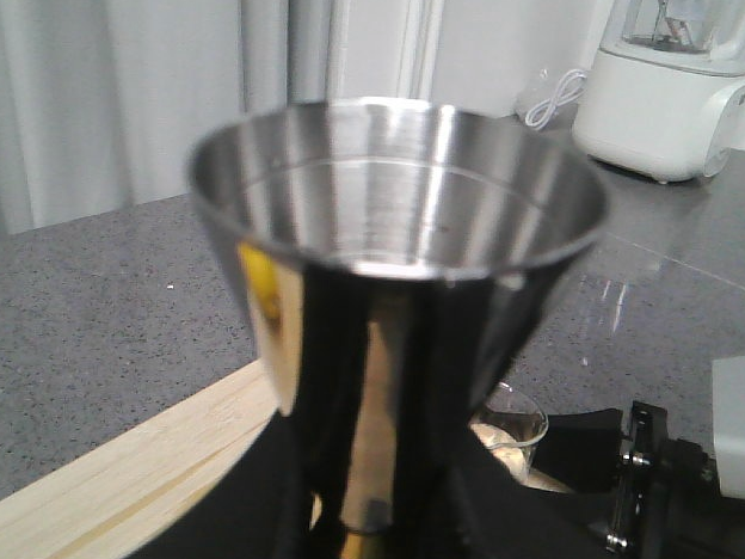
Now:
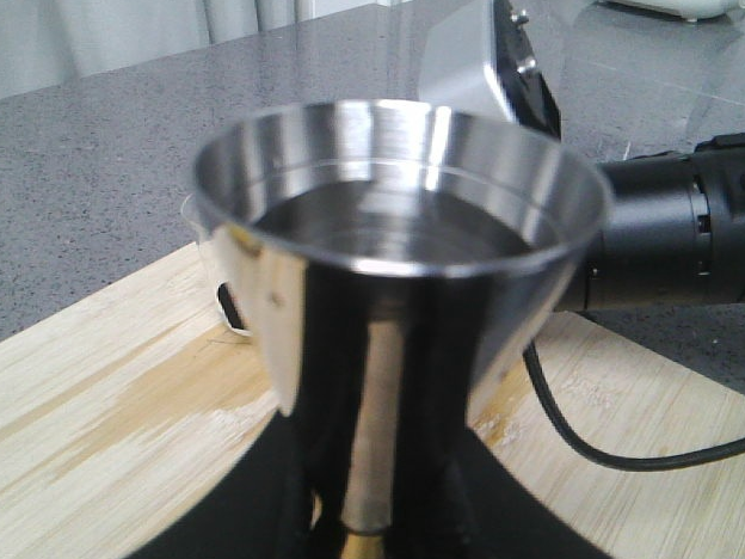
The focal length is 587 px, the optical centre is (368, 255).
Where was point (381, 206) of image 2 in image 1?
moved
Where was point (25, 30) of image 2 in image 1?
[98, 166]
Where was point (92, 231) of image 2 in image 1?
[148, 354]
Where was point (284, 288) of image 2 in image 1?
moved
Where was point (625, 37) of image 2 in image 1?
hidden
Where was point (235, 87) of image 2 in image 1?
hidden
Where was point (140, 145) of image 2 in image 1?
[187, 273]
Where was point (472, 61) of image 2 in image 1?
hidden
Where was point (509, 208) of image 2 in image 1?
moved
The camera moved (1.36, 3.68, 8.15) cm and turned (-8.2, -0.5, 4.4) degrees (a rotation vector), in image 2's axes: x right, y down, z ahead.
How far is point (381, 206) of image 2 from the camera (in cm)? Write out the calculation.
Same point in image 1: it moved, so can't triangulate
Depth ≈ 9.7 cm
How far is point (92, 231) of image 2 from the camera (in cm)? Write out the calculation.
Same point in image 1: (148, 354)
Lens distortion: small
Corrected for the turn = (148, 354) rotated by (8.2, 0.5, -4.4) degrees = (162, 285)
Shift in x = 162 - 92 = 70 px
Pixels from centre = 162 - 368 = -206 px
Depth = (focal length × move right - pixels from centre × move ahead) / shift = (587 × 1.36 - (-206) × 8.15) / 70 = (798.32 - (-1678.9)) / 70 = 2477.22 / 70 = 35.4 cm
